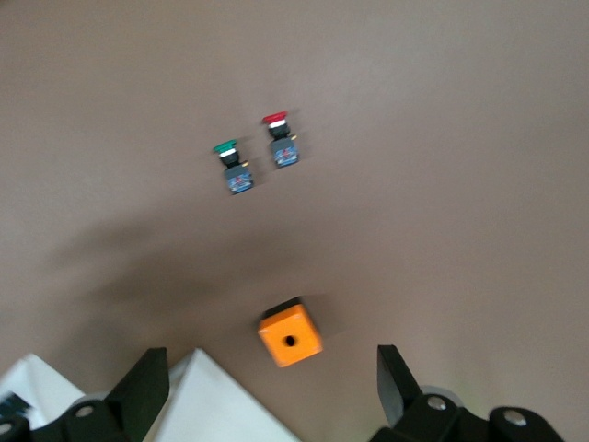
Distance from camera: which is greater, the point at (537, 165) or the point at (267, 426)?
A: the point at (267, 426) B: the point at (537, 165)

A

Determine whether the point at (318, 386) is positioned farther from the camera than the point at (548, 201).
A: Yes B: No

A

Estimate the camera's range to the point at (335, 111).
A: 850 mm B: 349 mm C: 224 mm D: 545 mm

D

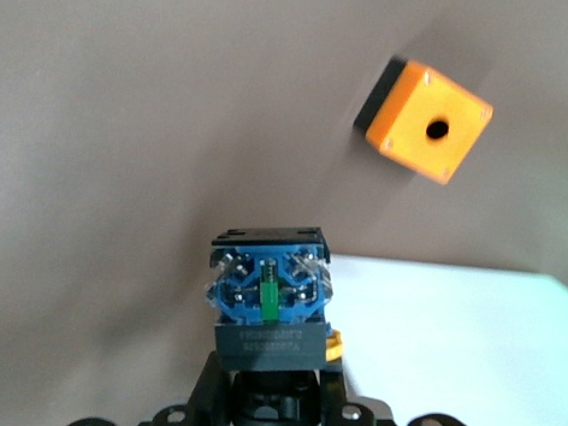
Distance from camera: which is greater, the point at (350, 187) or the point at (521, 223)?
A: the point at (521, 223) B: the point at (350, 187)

A

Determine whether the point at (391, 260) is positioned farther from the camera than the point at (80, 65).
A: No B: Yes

B

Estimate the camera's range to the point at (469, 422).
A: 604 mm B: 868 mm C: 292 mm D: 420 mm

C

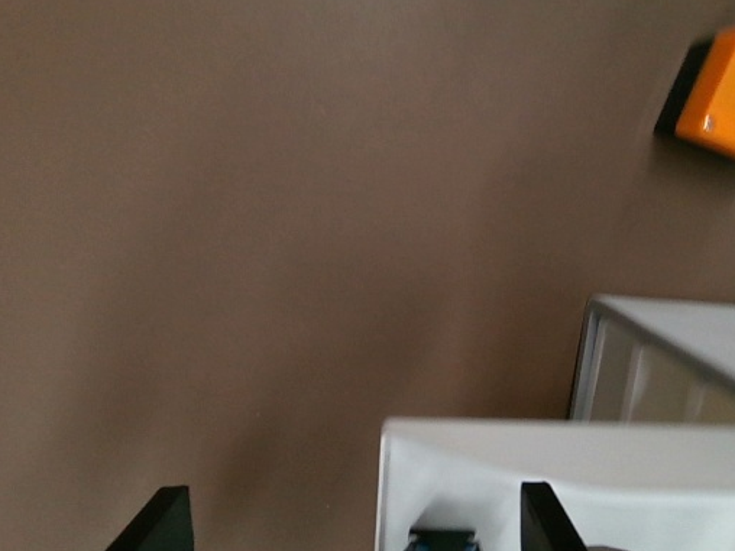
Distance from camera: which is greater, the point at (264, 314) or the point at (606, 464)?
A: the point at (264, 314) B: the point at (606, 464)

A

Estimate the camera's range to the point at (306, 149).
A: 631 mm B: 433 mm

B

